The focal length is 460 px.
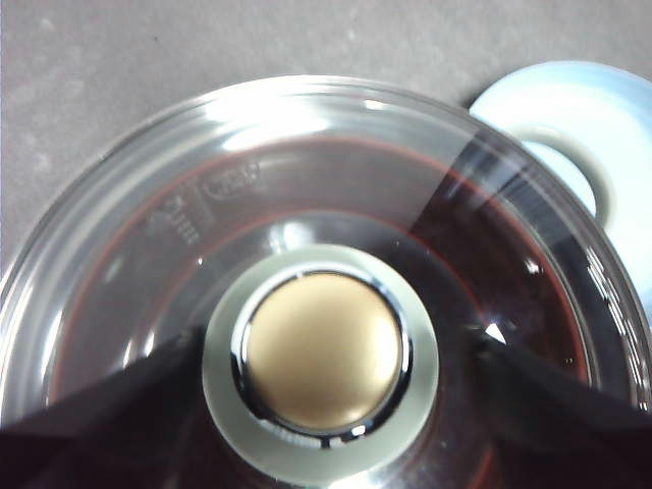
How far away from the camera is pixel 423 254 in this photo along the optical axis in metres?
0.211

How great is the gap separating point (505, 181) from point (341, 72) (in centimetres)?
21.8

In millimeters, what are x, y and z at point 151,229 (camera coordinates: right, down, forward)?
(-78, -7, 199)

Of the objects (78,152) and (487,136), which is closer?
(487,136)

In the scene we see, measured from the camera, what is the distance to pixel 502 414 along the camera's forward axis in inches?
4.18

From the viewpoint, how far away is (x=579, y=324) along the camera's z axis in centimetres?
17.8

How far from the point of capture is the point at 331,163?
0.207 m

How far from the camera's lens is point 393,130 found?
0.200 m

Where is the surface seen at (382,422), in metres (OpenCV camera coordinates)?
(0.012, 0.043, 0.113)

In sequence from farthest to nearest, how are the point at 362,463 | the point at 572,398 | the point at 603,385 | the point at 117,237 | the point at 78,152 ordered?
the point at 78,152 → the point at 117,237 → the point at 603,385 → the point at 362,463 → the point at 572,398

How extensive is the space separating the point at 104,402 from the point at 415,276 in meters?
0.147

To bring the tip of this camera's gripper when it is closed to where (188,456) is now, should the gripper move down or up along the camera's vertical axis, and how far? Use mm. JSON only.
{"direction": "down", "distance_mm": 31}

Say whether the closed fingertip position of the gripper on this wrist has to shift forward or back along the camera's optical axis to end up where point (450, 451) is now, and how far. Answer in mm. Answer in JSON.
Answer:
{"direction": "forward", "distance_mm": 53}

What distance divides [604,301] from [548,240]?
30mm

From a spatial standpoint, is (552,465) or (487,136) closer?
(552,465)

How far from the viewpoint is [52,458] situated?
69 millimetres

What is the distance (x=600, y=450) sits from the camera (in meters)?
0.074

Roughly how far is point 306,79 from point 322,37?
0.677ft

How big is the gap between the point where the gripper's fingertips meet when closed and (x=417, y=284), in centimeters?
9.3

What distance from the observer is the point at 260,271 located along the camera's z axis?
0.421ft

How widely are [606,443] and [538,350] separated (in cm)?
11.9

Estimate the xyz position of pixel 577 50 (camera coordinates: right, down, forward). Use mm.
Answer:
(200, -160, 381)

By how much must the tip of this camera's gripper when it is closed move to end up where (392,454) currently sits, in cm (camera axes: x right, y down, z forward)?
(1.5, 2.6, 0.0)

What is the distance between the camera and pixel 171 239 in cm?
20.5

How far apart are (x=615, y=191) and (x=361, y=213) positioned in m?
0.235

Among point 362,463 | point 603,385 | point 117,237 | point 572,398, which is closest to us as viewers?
point 572,398

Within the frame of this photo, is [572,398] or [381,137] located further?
[381,137]
